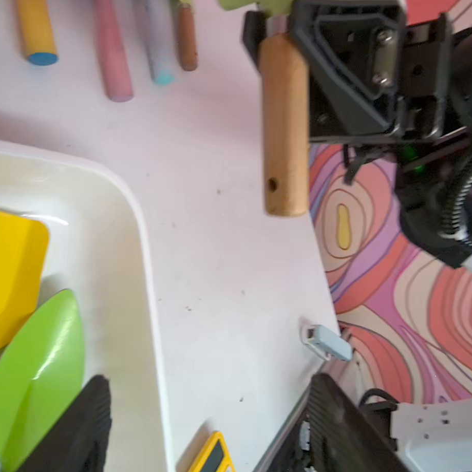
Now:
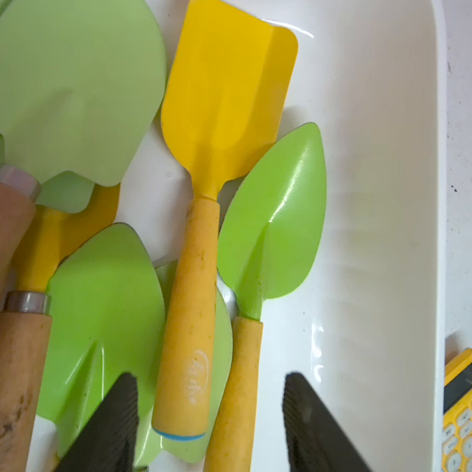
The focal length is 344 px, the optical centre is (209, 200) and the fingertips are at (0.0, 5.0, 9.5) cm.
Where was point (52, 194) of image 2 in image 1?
out of view
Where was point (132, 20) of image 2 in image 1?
out of view
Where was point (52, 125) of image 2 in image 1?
out of view
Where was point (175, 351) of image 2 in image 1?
out of view
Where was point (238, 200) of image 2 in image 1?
[0, 369]
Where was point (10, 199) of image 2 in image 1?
out of view
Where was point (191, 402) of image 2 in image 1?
out of view
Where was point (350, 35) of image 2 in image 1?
[92, 223]
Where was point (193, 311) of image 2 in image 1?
out of view
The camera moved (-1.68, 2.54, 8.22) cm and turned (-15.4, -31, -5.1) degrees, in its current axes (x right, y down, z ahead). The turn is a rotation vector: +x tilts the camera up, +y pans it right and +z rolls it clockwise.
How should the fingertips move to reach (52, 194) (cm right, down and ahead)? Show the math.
Same point in image 1: out of view, so can't triangulate
Depth by eye ~ 15.1 cm
Right of the camera = (x - centre x) * depth / focal length = (52 - 209) * 15.1 / 344 = -6.9 cm
Down from the camera = (y - centre y) * depth / focal length = (194 - 200) * 15.1 / 344 = -0.3 cm
Offset = (right, down, depth) - fingertips = (-6.9, -0.3, 15.1) - (0.0, 5.0, 9.5) = (-6.9, -5.3, 5.6) cm
Is that point where the fingertips would close? no
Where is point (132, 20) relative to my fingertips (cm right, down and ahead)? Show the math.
Same point in image 1: out of view, so can't triangulate
Depth by eye ~ 15.7 cm
Right of the camera ~ -3.5 cm
Down from the camera ~ -7.7 cm
Offset = (right, down, depth) - fingertips = (-3.5, -7.7, 15.7) - (0.0, 5.0, 9.5) = (-3.5, -12.7, 6.2) cm
Is that point where the fingertips would close? no
